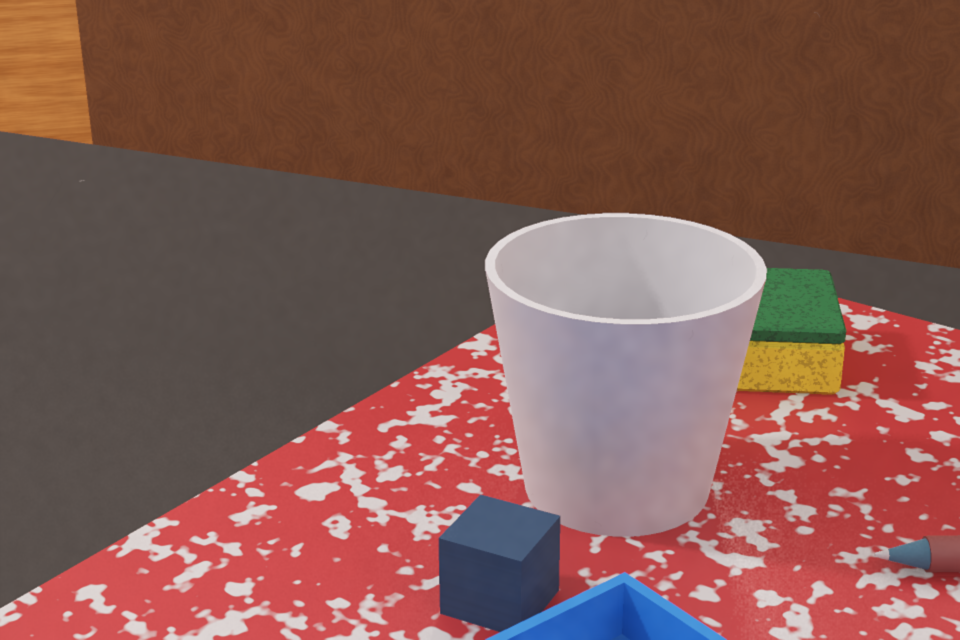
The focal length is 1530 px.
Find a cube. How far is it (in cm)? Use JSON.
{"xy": [499, 563], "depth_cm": 43.1}
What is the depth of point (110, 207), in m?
0.754
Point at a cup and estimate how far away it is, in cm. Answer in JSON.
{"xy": [622, 383], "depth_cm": 45.1}
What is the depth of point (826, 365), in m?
0.564
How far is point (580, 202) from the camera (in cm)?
99.3
